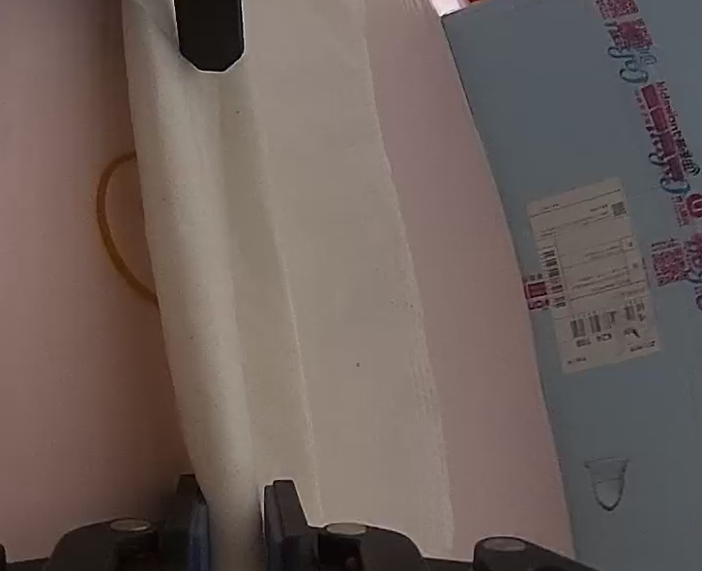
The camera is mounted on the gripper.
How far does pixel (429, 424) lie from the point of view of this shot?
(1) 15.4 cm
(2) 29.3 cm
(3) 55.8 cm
(2)
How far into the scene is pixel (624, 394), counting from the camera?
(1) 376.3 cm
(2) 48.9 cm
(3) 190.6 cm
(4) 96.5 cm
(2)
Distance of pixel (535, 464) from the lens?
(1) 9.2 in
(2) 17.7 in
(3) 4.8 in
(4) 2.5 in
(2)
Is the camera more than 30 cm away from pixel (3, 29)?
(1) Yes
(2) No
(2)
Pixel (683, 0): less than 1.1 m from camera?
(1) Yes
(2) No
(1)
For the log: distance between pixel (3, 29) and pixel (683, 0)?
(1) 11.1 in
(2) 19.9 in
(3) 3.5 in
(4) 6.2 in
(2)
